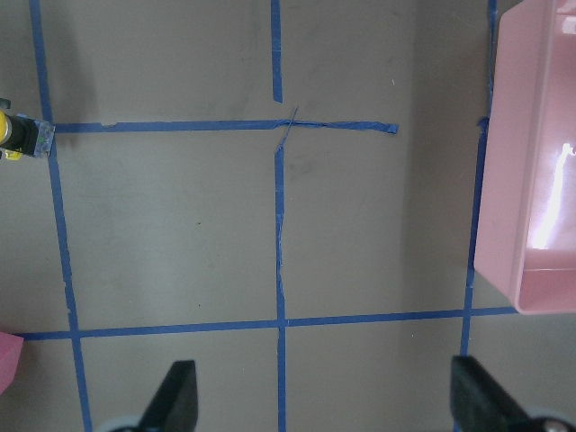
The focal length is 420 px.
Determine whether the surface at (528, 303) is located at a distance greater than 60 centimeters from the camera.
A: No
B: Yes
A
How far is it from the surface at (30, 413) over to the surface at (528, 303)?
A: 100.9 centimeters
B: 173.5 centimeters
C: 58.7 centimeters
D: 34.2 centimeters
C
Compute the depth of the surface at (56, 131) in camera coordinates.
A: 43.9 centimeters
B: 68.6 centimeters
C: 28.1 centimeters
A
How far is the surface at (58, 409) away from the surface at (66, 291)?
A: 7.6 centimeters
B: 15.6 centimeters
B
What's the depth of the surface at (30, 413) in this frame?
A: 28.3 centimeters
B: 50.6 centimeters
B
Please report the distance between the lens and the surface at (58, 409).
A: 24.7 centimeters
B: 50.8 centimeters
B
